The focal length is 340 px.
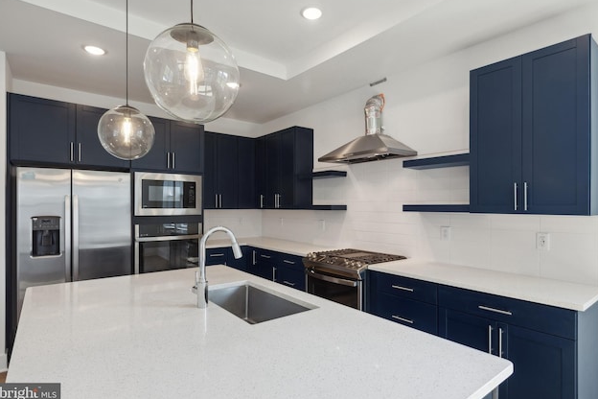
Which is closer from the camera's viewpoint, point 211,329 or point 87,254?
point 211,329

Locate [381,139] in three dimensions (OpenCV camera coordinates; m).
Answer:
(0.73, -0.52, 2.97)

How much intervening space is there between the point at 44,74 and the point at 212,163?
1.89 m

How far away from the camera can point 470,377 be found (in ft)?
3.29

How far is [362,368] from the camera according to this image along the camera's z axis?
105 cm

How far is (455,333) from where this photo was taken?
7.33 ft

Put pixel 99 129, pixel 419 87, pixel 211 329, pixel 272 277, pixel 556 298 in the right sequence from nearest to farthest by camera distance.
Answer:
1. pixel 211 329
2. pixel 556 298
3. pixel 99 129
4. pixel 419 87
5. pixel 272 277

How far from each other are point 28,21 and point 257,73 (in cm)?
173

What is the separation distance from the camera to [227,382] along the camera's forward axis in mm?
974

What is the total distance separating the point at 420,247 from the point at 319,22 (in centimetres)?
208

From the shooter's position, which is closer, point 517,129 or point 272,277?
point 517,129

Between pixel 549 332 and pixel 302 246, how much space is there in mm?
2643

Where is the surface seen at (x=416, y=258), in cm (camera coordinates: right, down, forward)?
(107, 54, 308)

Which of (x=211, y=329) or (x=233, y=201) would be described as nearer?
(x=211, y=329)

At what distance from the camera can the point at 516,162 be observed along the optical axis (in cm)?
220

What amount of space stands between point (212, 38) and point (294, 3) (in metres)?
1.43

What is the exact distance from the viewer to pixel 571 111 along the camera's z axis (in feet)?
6.45

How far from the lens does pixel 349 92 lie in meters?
3.75

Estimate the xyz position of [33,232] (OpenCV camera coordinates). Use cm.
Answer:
(-234, 29, 300)

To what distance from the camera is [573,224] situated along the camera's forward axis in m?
2.19

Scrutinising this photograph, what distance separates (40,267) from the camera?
304 centimetres

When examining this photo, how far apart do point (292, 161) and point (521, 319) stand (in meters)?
2.83

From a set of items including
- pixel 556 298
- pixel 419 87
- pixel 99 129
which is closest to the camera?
pixel 556 298
